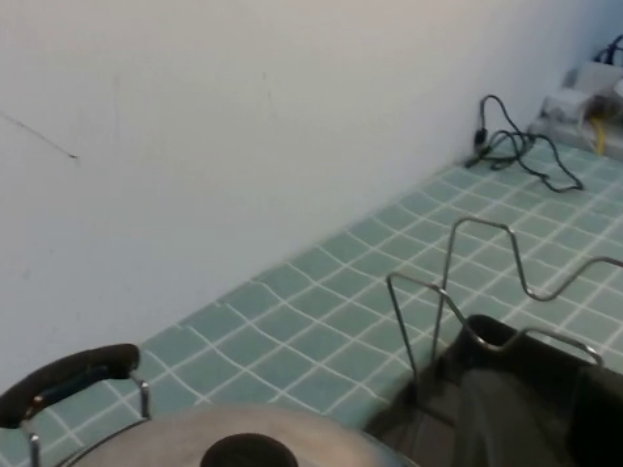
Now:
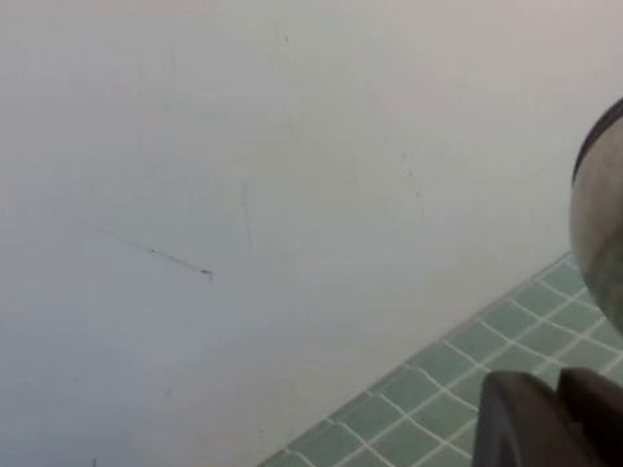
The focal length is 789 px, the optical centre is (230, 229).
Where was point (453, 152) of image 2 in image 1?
[306, 80]
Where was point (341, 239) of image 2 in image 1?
[201, 146]
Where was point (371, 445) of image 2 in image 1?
[216, 346]
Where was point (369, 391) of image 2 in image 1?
[216, 302]
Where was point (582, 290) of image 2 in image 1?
[408, 227]
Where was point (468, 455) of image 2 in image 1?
[302, 354]
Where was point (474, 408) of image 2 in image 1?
[310, 318]
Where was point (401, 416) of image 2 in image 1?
[243, 323]
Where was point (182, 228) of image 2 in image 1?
[52, 106]
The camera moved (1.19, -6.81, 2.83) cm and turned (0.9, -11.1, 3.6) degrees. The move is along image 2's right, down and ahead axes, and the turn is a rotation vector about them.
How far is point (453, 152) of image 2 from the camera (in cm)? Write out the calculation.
Match in image 1: (306, 80)
Lens distortion: small
Corrected for the turn = (306, 80) rotated by (-0.9, 11.1, -3.6) degrees = (455, 78)
Shift in y = 78 - 152 = -74 px
Pixels from centre = 78 - 229 = -151 px
Depth = (focal length * move down - pixels from centre * move ahead) / shift = (789 * (-6.81) - (-151) * 2.83) / (-74) = (-5373.09 - (-427.33)) / (-74) = -4945.76 / (-74) = 66.8 cm
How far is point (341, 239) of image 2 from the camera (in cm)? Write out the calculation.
Match in image 1: (201, 146)
Lens distortion: small
Corrected for the turn = (201, 146) rotated by (-0.9, 11.1, -3.6) degrees = (350, 155)
Shift in y = 155 - 239 = -84 px
Pixels from centre = 155 - 229 = -74 px
Depth = (focal length * move down - pixels from centre * move ahead) / shift = (789 * (-6.81) - (-74) * 2.83) / (-84) = (-5373.09 - (-209.42)) / (-84) = -5163.67 / (-84) = 61.5 cm
